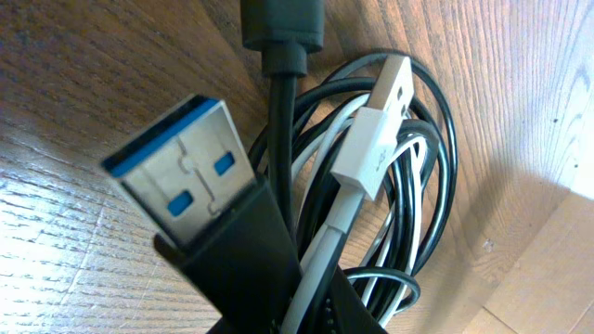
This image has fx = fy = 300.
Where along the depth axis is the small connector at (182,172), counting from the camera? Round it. About 5 cm from the camera.
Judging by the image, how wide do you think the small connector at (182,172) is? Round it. Around 2 cm, I'd say.
